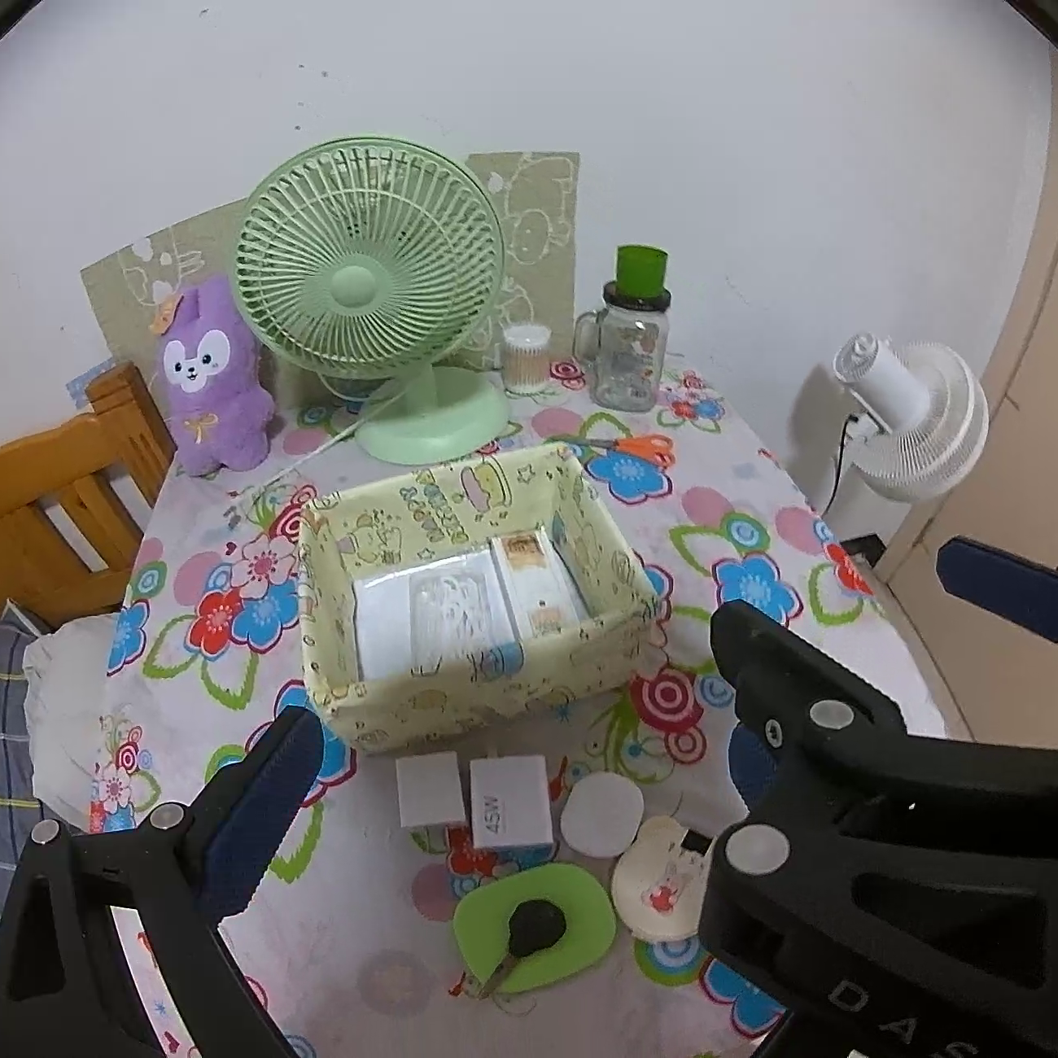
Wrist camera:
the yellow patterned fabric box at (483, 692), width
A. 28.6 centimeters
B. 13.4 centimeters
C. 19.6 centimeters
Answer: C
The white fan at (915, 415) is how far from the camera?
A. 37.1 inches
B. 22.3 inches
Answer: B
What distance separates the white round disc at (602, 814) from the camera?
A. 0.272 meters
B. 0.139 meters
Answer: A
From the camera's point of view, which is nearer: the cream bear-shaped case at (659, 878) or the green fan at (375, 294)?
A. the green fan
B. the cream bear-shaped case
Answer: B
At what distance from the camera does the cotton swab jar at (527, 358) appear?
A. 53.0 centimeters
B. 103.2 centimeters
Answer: A
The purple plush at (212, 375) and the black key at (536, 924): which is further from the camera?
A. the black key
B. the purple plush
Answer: B
